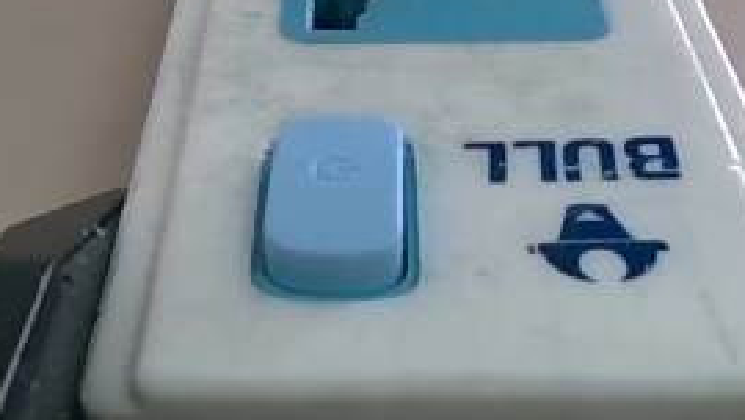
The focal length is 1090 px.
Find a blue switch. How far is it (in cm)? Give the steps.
Location: (335, 200)
Opposite edges: (263, 207), (409, 207)
Span in pixels = 409 − 263 = 146 px
Actual span ≈ 1.1 cm
Depth = focal length × actual span / span in pixels = 1090 × 1.1 / 146 = 8.2 cm
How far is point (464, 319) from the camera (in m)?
0.080
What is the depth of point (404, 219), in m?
0.085
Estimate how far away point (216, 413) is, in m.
0.076
